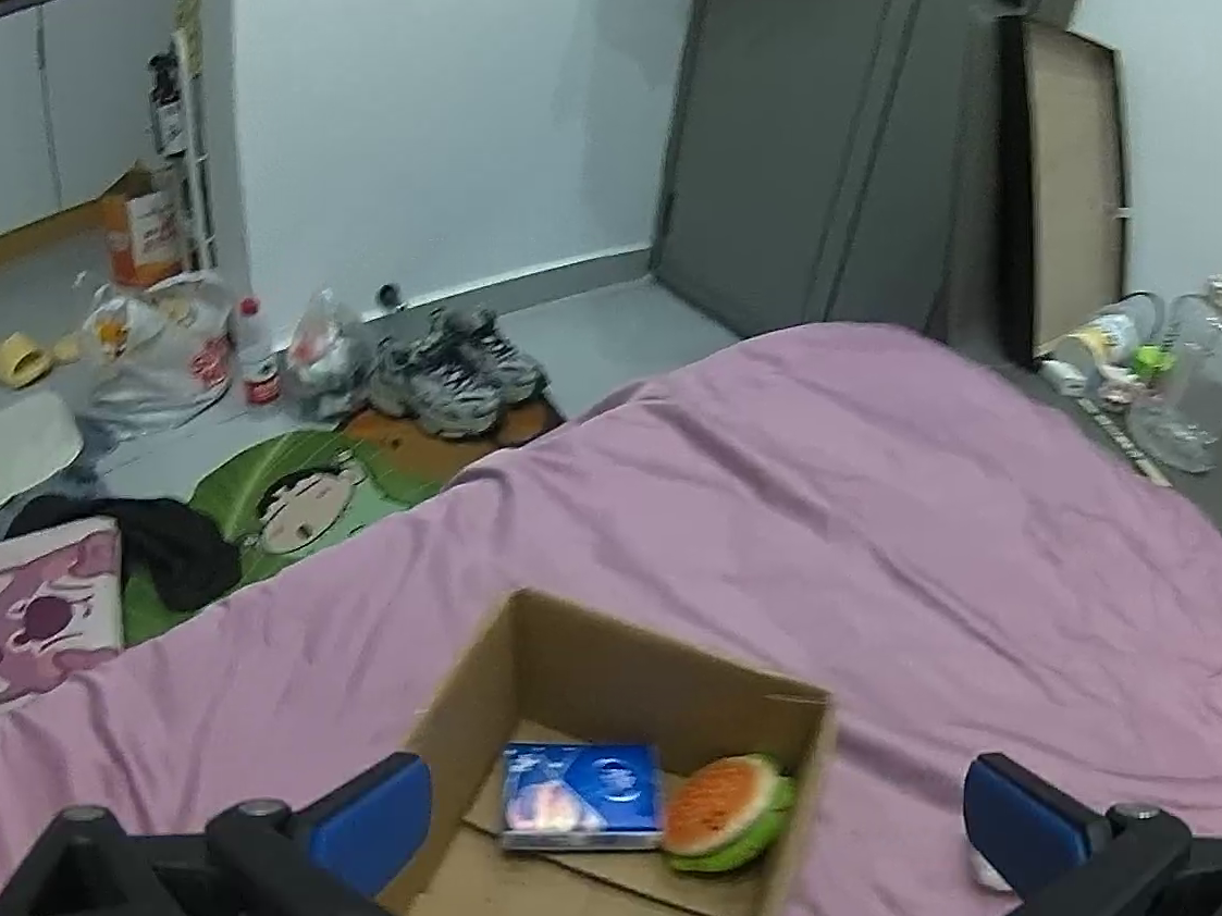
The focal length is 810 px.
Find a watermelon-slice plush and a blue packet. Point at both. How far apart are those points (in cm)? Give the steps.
Watermelon-slice plush: pixel (727, 813), depth ≈ 33.8 cm
Blue packet: pixel (582, 796), depth ≈ 35.3 cm
Difference across the image ≈ 6.5 cm
Depth difference = 35.3 - 33.8 = 1.5 cm
Total distance = sqrt(difference across the image^2 + depth difference^2) = sqrt(6.5^2 + 1.5^2) = 6.7 cm
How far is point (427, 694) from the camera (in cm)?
40.9
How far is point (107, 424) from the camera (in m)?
1.10
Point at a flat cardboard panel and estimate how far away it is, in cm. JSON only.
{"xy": [1070, 190], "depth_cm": 85.1}
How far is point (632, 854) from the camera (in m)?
0.36
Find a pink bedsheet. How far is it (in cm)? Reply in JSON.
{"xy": [928, 517], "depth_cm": 56.5}
